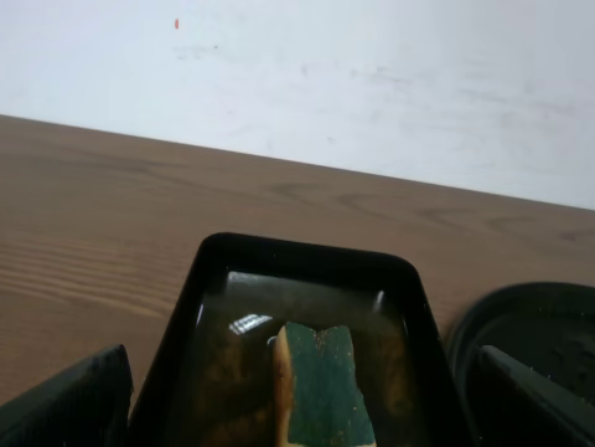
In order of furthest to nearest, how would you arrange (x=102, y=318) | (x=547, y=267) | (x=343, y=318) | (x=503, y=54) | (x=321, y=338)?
(x=503, y=54) → (x=547, y=267) → (x=343, y=318) → (x=102, y=318) → (x=321, y=338)

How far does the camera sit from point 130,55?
1.785 feet

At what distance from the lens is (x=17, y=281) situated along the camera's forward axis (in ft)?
1.058

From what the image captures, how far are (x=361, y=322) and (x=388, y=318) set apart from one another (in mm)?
26

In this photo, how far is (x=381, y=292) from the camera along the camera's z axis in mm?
365

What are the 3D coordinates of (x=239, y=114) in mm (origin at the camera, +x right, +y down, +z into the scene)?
(-82, -155, 576)

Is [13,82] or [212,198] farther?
[13,82]

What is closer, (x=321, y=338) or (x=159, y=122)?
(x=321, y=338)

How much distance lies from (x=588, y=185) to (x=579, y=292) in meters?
0.297

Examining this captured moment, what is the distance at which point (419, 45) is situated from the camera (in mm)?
515

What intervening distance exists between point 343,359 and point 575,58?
1.676 feet

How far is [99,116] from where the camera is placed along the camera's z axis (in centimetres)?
59.1

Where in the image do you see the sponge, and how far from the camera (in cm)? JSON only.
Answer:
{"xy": [322, 371], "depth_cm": 25.3}

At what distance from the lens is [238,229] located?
434 mm

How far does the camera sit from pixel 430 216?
52.3 cm

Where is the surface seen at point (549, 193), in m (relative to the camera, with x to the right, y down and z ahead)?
(0.387, -0.047, 0.610)

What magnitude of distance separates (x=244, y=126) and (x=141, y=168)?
15.6 cm

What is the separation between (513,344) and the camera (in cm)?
33.7
